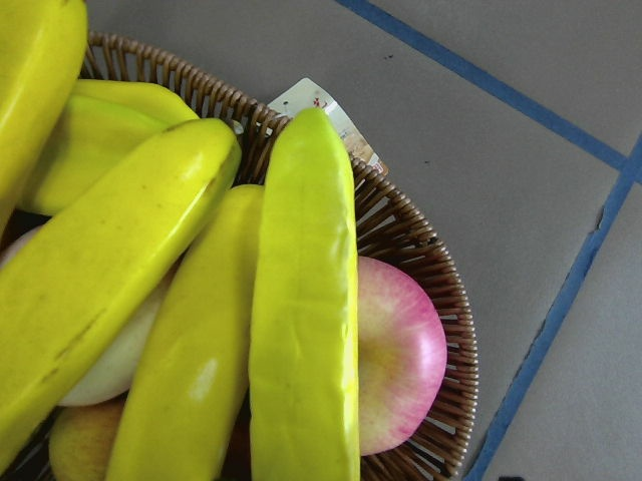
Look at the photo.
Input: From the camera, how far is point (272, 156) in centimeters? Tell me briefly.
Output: I'd estimate 17.2 centimeters.
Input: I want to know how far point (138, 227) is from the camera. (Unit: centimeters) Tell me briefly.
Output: 15.0 centimeters, roughly.
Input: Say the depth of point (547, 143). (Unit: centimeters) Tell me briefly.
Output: The camera is 27.2 centimeters from point (547, 143).
